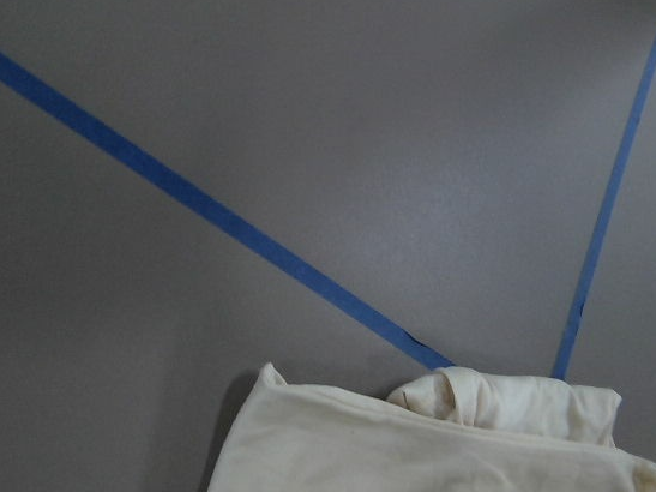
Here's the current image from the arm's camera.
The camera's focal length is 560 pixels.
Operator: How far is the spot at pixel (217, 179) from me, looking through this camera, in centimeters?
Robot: 25.9 centimeters
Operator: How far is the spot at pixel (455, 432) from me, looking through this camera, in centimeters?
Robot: 26.9 centimeters
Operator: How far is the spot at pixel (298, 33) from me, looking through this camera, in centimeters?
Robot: 29.4 centimeters
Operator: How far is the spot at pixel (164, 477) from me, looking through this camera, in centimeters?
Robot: 22.3 centimeters
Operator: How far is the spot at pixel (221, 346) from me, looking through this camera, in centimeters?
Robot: 24.3 centimeters
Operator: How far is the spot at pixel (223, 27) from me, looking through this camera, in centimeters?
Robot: 27.6 centimeters
